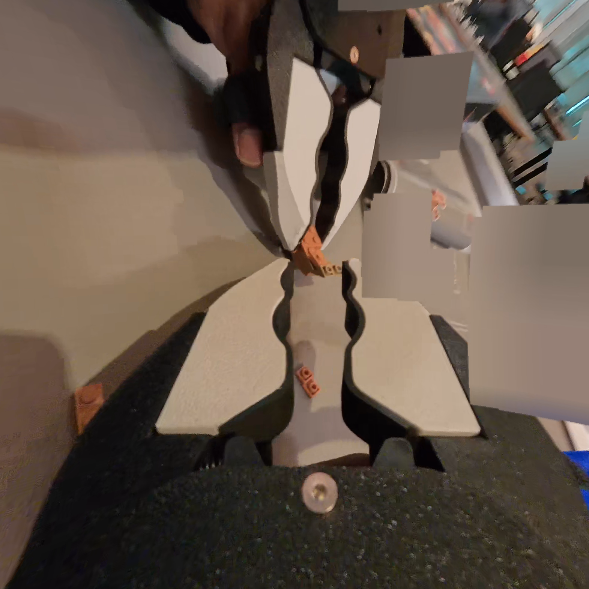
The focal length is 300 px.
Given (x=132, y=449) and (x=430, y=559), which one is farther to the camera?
(x=132, y=449)

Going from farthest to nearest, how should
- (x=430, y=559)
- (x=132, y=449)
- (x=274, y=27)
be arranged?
(x=274, y=27) > (x=132, y=449) > (x=430, y=559)

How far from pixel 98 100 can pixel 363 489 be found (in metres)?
0.21

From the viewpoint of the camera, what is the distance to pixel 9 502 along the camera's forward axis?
0.10 metres

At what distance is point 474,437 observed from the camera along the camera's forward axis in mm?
61

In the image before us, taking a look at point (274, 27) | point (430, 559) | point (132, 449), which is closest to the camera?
point (430, 559)

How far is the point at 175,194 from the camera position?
0.563 feet

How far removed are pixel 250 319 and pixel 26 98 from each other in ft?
0.52

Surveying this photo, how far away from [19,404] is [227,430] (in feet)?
0.29

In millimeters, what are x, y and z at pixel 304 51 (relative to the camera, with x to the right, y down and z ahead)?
(6, -112, 136)

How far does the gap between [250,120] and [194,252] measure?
7.3 cm

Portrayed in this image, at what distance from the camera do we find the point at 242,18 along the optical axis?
0.14m

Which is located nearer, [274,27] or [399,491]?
[399,491]

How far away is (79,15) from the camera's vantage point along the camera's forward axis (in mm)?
183

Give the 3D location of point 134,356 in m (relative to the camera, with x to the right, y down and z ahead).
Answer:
(-0.065, 0.026, 0.132)

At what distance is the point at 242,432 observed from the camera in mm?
68

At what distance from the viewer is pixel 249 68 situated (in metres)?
0.15

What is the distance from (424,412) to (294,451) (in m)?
0.10

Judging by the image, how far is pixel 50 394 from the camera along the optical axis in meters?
0.12

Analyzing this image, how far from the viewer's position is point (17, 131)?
142 mm

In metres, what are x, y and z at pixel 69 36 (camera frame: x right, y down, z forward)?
(-0.123, -0.143, 0.174)

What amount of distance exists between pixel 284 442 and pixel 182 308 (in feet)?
0.27
